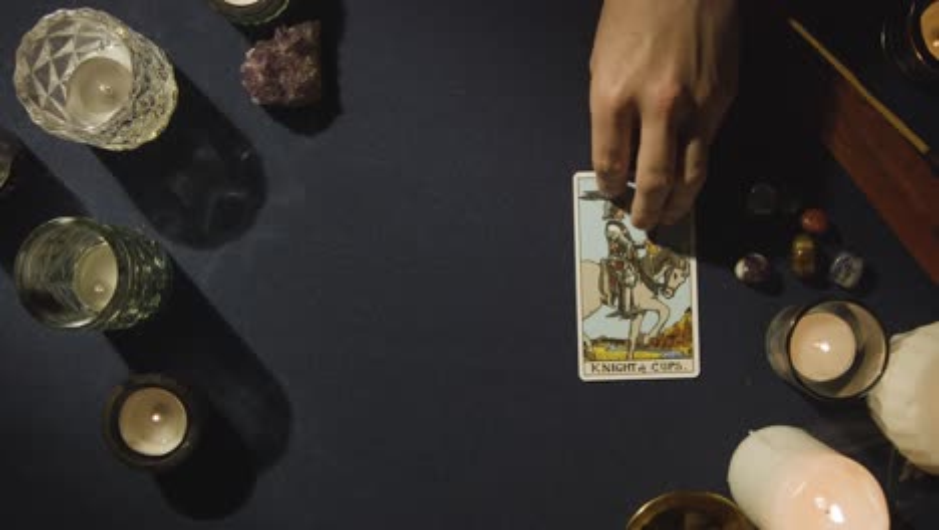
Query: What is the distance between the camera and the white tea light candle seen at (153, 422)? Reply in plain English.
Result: Around 63.1cm.
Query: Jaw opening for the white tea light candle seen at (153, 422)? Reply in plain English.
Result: 3.8cm, roughly.
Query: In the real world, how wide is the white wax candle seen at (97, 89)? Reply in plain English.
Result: Roughly 4.0cm.
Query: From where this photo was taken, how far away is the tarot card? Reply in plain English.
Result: I'd say 64.6cm.
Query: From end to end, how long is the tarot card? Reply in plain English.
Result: 12.3cm.
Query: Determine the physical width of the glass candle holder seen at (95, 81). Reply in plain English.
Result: My estimate is 9.1cm.
